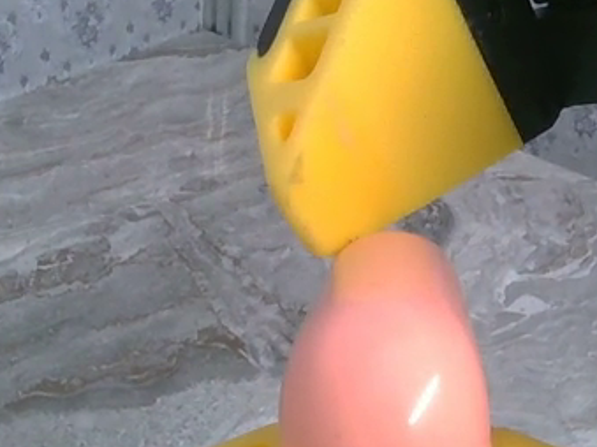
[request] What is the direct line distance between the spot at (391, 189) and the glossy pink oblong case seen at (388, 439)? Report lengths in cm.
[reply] about 6.2 cm
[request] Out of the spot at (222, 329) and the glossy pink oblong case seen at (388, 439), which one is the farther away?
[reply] the spot at (222, 329)
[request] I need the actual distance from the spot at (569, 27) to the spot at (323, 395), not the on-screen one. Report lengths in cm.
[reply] about 10.9 cm
